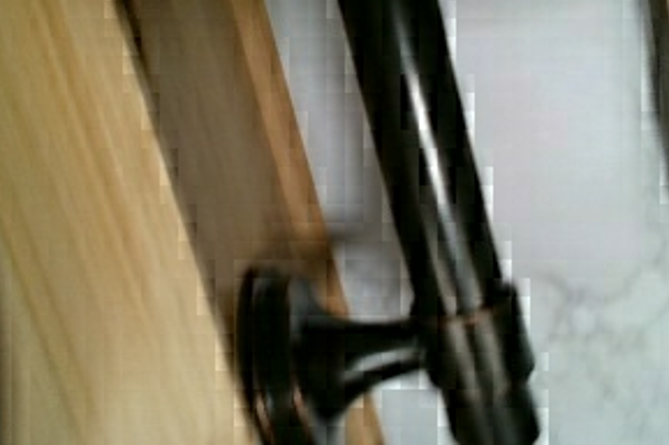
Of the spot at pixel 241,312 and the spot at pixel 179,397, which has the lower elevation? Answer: spot at pixel 241,312
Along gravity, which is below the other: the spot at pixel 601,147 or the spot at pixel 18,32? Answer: spot at pixel 601,147
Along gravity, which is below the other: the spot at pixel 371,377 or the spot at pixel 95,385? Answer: spot at pixel 371,377
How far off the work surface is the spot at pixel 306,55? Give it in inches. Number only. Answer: 0.0
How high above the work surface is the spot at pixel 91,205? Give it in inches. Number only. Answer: 5.0
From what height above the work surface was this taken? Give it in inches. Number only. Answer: 9.4
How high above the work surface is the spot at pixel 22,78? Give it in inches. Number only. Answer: 5.0
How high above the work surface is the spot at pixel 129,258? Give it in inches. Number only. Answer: 5.0
